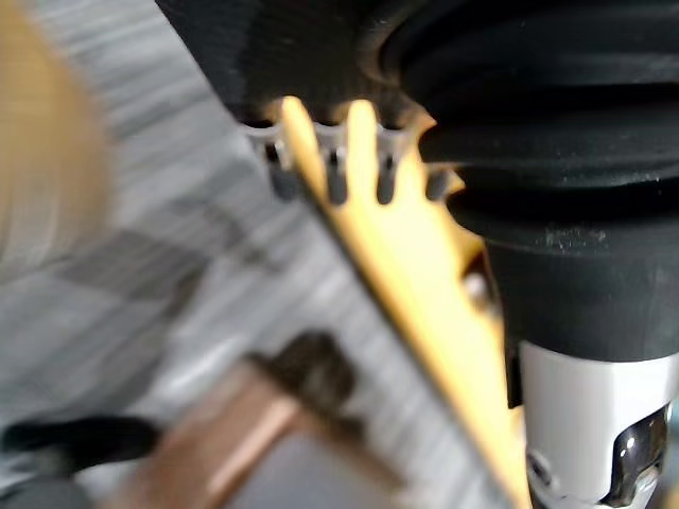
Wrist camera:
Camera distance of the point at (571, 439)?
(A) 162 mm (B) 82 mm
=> (B) 82 mm
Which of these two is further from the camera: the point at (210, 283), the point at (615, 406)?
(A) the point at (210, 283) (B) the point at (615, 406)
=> (A) the point at (210, 283)
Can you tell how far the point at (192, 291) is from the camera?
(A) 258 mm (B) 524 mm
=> (B) 524 mm
